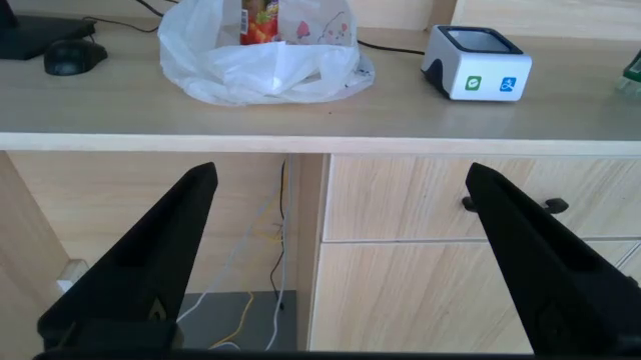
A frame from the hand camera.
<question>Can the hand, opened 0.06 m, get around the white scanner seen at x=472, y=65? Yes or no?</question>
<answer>no</answer>
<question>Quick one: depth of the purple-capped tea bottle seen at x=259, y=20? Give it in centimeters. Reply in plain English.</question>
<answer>The camera sees the purple-capped tea bottle seen at x=259, y=20 at a depth of 45.8 cm.</answer>
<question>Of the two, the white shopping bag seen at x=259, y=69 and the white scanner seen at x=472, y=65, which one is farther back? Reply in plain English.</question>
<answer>Given the white shopping bag seen at x=259, y=69 and the white scanner seen at x=472, y=65, the farther one from the lens is the white scanner.</answer>
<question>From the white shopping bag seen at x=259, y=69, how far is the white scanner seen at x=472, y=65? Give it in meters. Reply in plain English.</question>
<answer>The real-world distance between the white shopping bag seen at x=259, y=69 and the white scanner seen at x=472, y=65 is approximately 0.252 m.</answer>
